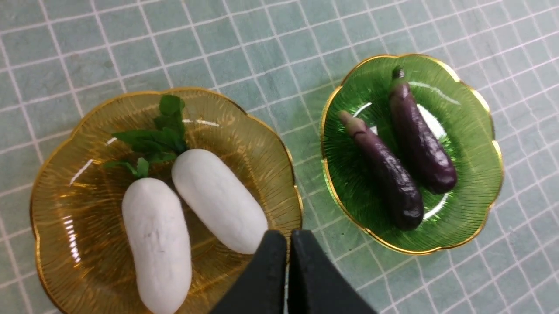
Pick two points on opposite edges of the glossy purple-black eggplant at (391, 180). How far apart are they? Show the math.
Physical size ≈ 13.9 cm
Opposite edges: (360, 119), (416, 227)
Size in the image = √((416 − 360)² + (227 − 119)²) = 122 px
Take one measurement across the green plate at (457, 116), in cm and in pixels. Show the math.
Physical size ≈ 24.3 cm
Opposite edges: (387, 55), (433, 252)
Size in the image = √((433 − 387)² + (252 − 55)²) = 202 px
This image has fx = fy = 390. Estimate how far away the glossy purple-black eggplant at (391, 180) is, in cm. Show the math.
Distance from the camera = focal length × physical size ÷ size in the image = 390 × 13.9 ÷ 122 = 44.4 cm
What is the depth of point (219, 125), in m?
0.42
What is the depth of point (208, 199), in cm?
37.1
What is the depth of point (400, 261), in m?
0.46
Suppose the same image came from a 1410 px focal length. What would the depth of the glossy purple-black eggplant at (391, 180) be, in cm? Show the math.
Distance from the camera = focal length × physical size ÷ size in the image = 1410 × 13.9 ÷ 122 = 160.6 cm
